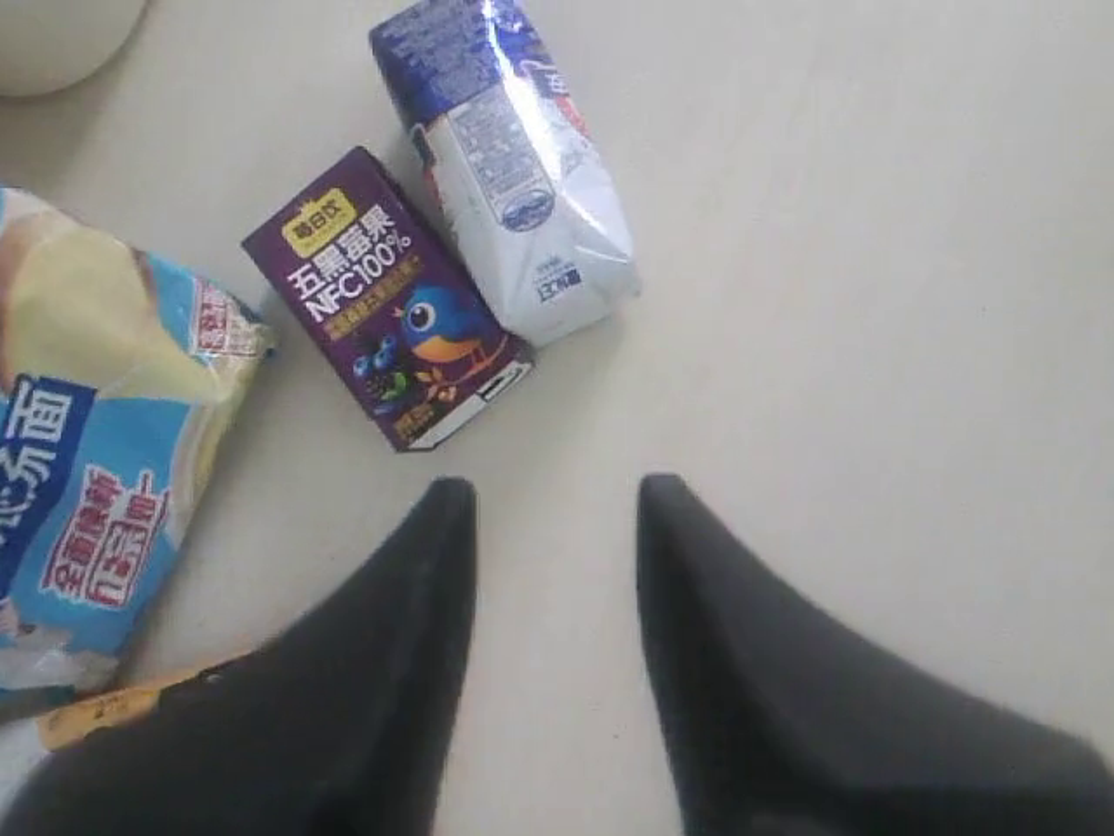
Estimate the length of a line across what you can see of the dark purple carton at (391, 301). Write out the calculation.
True size ≈ 4.9 cm
Edges: (325, 356), (449, 254)
Size in the image = sqrt((449 - 325)^2 + (356 - 254)^2) = 161 px
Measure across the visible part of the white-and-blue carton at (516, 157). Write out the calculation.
True size ≈ 4.6 cm
Edges: (439, 193), (583, 126)
Size in the image = sqrt((583 - 439)^2 + (193 - 126)^2) = 159 px
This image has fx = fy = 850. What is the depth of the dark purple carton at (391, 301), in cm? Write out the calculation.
Distance = focal length * true size / size in the image = 850 * 4.9 / 161 = 25.9 cm
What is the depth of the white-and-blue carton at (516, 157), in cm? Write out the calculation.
Distance = focal length * true size / size in the image = 850 * 4.6 / 159 = 24.6 cm
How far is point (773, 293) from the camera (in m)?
0.280
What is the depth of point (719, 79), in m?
0.292
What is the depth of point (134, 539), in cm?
26.4
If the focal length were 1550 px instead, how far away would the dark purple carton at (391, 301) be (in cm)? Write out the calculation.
Distance = focal length * true size / size in the image = 1550 * 4.9 / 161 = 47.2 cm
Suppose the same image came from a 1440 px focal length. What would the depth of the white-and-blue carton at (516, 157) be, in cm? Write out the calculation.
Distance = focal length * true size / size in the image = 1440 * 4.6 / 159 = 41.7 cm
